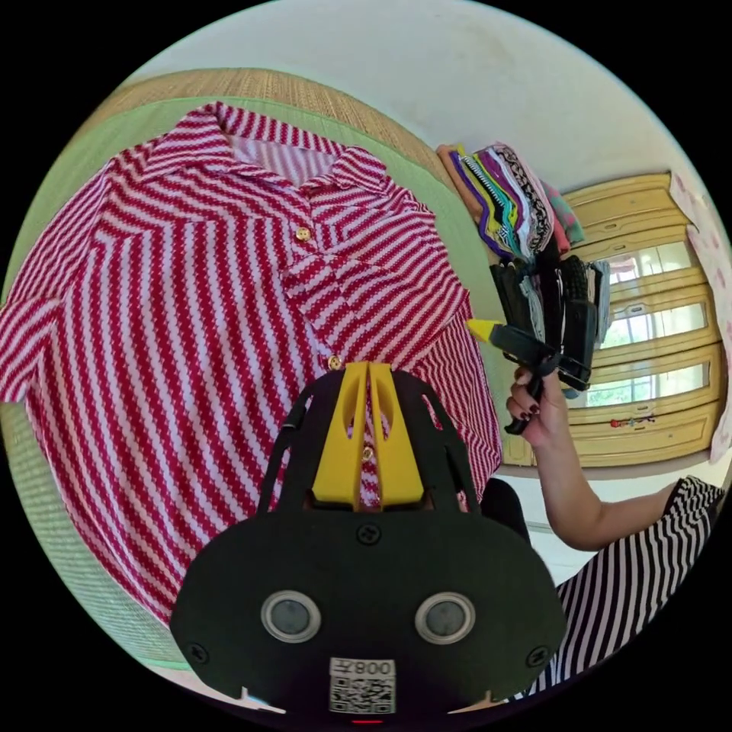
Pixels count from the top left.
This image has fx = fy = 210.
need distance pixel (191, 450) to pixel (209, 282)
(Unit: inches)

5 inches.

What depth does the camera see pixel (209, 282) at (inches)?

5 inches.

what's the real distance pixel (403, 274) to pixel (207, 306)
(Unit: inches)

10 inches.

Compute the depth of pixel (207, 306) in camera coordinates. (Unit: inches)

5 inches.

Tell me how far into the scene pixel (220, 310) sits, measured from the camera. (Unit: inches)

5 inches.

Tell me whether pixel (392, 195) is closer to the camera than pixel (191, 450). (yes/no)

No.

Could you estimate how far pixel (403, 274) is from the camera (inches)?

11 inches.

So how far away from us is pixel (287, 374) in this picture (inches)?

7 inches.

